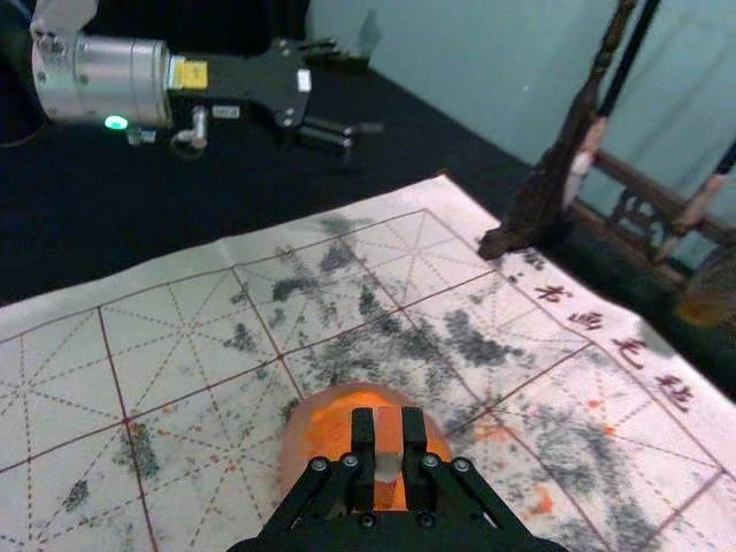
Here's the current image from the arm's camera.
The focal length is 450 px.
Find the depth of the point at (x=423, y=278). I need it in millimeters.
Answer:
Maybe 370 millimeters.
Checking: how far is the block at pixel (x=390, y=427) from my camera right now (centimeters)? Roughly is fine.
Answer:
15 centimeters or so.
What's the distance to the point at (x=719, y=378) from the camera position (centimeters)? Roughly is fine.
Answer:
The point at (x=719, y=378) sits about 31 centimeters away.
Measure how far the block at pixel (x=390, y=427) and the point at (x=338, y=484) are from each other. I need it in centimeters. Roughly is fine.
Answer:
They're about 3 centimeters apart.
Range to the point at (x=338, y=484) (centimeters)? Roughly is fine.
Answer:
Around 13 centimeters.
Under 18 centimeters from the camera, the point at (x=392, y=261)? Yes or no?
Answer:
no
